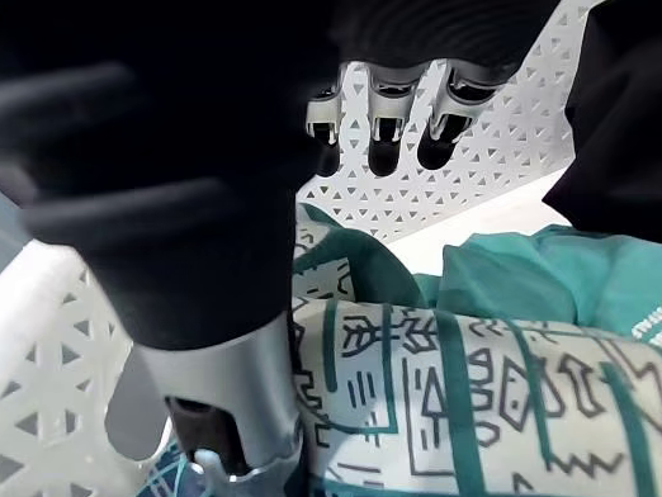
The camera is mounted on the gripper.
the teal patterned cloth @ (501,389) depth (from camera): 0.082 meters
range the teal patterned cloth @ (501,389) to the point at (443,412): 0.014 meters
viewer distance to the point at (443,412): 0.080 meters
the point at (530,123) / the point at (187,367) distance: 0.314 meters
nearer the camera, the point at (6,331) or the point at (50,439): the point at (50,439)
